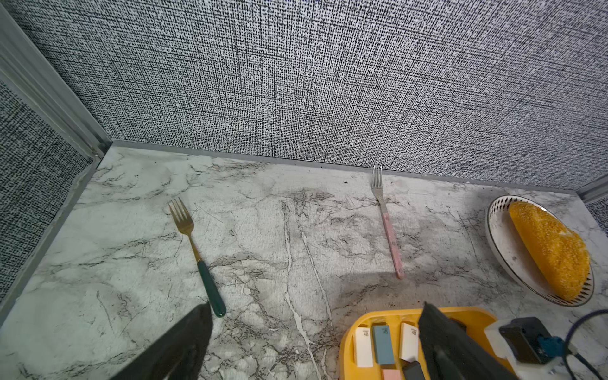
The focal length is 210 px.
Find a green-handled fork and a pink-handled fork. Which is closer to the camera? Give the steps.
Green-handled fork: at (182, 218), depth: about 34.8 cm
Pink-handled fork: at (376, 174), depth: about 46.0 cm
Comparison: 34.8 < 46.0
Answer: green-handled fork
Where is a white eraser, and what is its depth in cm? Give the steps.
Location: (408, 349)
Edges: (408, 361), (410, 325)
Size in the image = sqrt((410 - 408)^2 + (361 - 325)^2) = 36 px
Real size: about 1.4 cm
Distance = focal length * real size / size in the image = 210 * 1.4 / 36 = 8.2 cm
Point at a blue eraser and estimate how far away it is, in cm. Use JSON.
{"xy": [383, 346], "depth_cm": 29.4}
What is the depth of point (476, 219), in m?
0.448
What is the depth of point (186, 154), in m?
0.413
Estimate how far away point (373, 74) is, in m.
0.342
